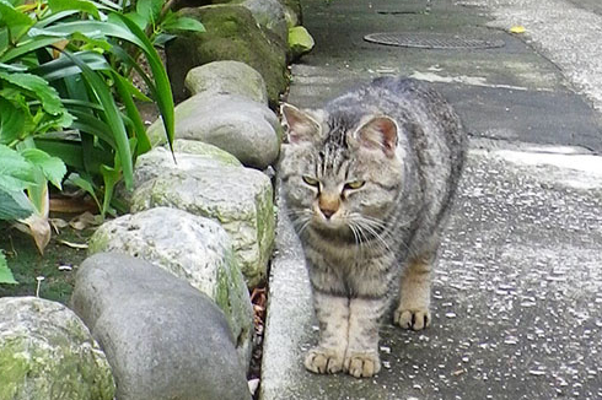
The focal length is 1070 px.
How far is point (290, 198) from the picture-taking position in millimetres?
3438

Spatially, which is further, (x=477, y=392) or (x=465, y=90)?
(x=465, y=90)

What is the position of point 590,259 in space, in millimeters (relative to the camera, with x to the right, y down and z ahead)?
(1193, 246, 4400)

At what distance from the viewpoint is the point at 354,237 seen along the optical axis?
340 centimetres

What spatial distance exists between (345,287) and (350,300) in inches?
1.7

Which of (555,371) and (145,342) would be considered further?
(555,371)

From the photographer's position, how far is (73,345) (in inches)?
96.5

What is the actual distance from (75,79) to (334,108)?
115cm

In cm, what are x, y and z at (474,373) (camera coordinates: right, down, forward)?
(56, 56, 342)

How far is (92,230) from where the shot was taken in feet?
13.9

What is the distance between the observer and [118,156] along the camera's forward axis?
13.4 feet

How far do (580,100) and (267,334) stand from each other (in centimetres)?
406

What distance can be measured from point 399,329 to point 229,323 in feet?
2.65

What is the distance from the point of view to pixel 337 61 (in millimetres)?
7856

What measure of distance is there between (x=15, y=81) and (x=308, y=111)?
0.98 meters

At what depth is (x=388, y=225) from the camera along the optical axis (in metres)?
3.41

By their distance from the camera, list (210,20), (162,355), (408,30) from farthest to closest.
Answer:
(408,30) → (210,20) → (162,355)

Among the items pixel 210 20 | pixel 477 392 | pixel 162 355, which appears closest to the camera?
pixel 162 355

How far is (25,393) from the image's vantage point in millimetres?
2303

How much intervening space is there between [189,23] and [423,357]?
299 centimetres

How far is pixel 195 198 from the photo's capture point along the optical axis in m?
3.90

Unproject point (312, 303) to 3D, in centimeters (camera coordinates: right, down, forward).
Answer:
(4, 37, 385)

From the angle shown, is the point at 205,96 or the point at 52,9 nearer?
the point at 52,9
